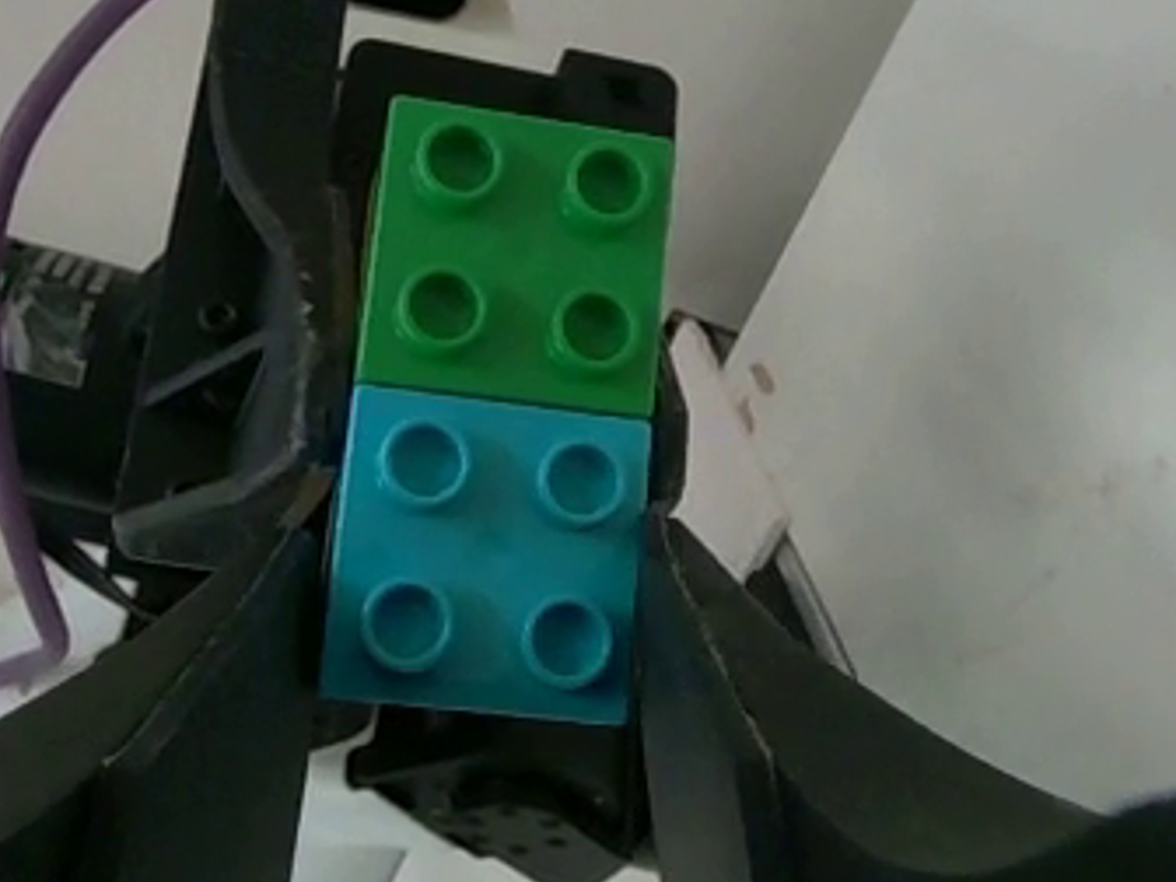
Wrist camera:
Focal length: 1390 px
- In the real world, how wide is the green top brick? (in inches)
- about 1.2 inches
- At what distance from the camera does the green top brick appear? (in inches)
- about 5.8 inches
